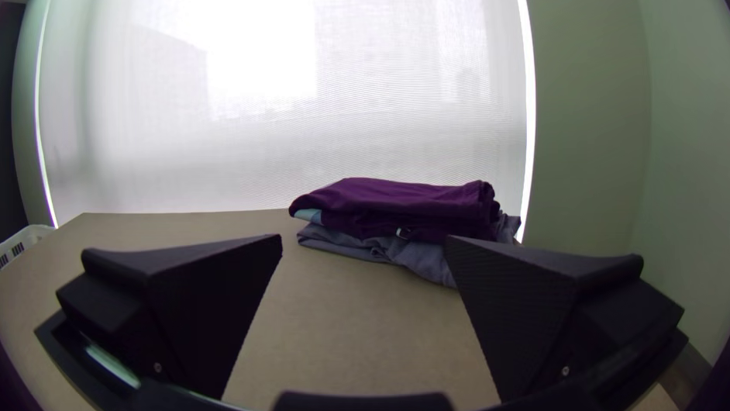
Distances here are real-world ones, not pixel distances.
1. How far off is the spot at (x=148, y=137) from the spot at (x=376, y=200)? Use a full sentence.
From the spot at (x=376, y=200) to the spot at (x=148, y=137) it is 63.1 cm.
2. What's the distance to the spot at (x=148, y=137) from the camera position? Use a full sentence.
In this image, the depth of the spot at (x=148, y=137) is roughly 51.6 cm.
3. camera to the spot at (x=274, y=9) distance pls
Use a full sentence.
The range from the camera to the spot at (x=274, y=9) is 45.4 cm.
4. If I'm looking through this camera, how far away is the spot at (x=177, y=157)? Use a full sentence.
From the look of it, the spot at (x=177, y=157) is 54.4 cm from the camera.
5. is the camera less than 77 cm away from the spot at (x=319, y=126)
yes
